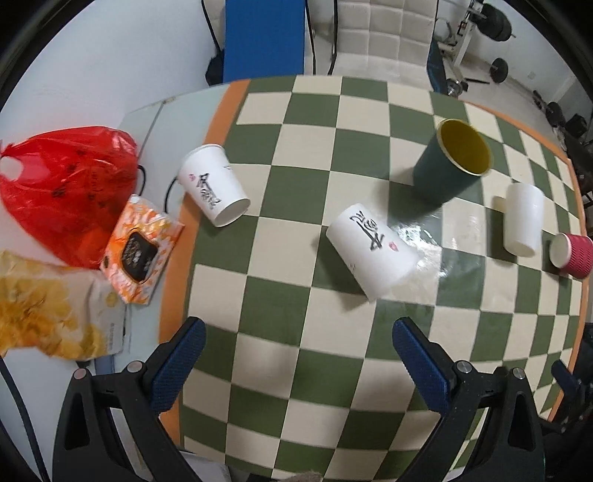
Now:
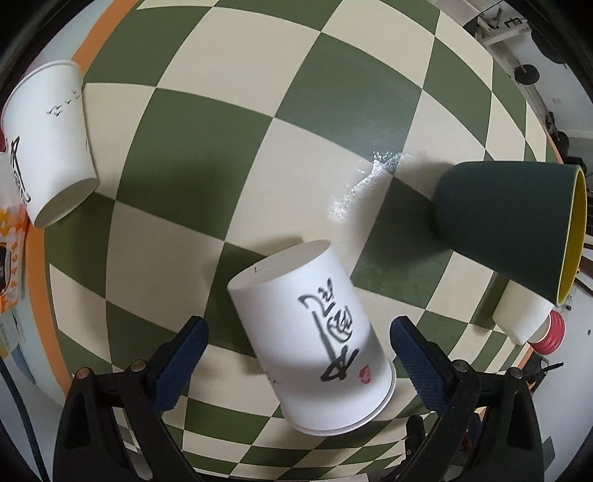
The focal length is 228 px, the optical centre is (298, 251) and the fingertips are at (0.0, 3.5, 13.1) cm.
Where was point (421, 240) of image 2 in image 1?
[417, 206]
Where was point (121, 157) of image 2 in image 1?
[259, 196]
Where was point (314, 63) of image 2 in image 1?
[339, 142]
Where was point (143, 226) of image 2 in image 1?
[276, 226]
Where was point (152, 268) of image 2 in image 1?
[282, 248]
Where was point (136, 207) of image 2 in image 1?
[271, 217]
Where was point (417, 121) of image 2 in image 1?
[392, 152]
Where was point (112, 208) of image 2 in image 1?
[257, 220]
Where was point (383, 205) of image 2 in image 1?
[389, 196]
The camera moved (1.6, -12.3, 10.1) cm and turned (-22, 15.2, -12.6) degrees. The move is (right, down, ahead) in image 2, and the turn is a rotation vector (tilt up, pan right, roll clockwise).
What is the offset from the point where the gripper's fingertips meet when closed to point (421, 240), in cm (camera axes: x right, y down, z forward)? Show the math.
Match in image 1: (417, 206)
Lens distortion: large, but it mostly cancels out here
Corrected for the turn = (417, 206) rotated by (22, -15.2, 12.6) degrees = (375, 137)
Disparity in y = 137 − 240 = -103 px
Pixels from centre = 137 − 251 = -114 px
Depth = (focal length × move down − pixels from centre × move ahead) ÷ disparity = (228 × (-12.3) − (-114) × 10.1) ÷ (-103) = (-2804.4 − (-1151.4)) ÷ (-103) = -1653 ÷ (-103) = 16.0 cm
Right of the camera ≈ 9.6 cm
Down from the camera ≈ -0.8 cm
Offset = (right, down, depth) − fingertips = (9.6, -0.8, 16.0) − (0.0, 3.5, 13.1) = (9.6, -4.3, 2.9) cm
Between the fingers? no
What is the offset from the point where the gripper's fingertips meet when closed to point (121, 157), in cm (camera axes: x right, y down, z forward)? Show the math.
Match in image 1: (259, 196)
Lens distortion: too large to triangulate
Depth ≈ 11.9 cm
Right of the camera ≈ -13.1 cm
Down from the camera ≈ -7.0 cm
Offset = (right, down, depth) − fingertips = (-13.1, -7.0, 11.9) − (0.0, 3.5, 13.1) = (-13.1, -10.5, -1.2) cm
Between the fingers? no
